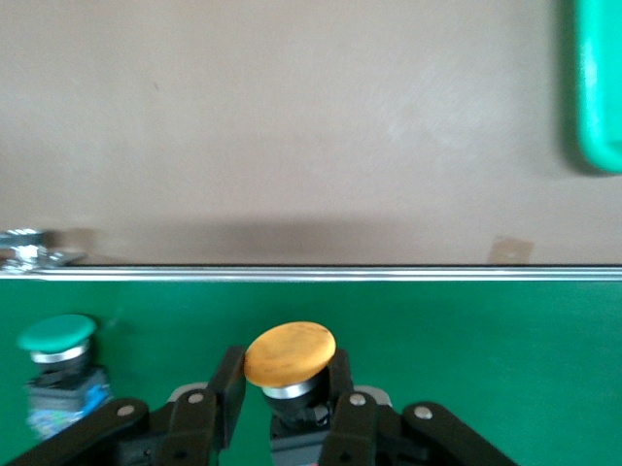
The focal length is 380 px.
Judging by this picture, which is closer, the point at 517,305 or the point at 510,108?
the point at 517,305

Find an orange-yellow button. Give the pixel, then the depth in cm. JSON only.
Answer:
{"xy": [289, 353], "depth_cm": 14.2}

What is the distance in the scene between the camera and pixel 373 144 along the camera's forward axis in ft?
0.93

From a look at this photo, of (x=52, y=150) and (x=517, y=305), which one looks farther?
(x=52, y=150)

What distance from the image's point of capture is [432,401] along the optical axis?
23.8 cm

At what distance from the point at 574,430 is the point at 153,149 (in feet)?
1.17

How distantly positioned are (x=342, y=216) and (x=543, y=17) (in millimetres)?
195

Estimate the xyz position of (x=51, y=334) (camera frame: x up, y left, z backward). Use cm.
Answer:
(-6.7, 17.7, -25.1)

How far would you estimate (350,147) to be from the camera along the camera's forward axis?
28.6 centimetres

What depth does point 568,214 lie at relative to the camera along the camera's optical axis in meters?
0.28

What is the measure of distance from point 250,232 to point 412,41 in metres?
0.19

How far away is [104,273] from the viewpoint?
25.5 centimetres

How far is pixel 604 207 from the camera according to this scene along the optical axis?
0.27 m

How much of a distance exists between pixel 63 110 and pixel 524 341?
14.89 inches

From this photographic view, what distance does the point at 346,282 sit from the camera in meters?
0.23

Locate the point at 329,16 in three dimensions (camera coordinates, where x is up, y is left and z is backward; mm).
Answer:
(159, -12, -271)

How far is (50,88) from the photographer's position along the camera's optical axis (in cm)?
30.1
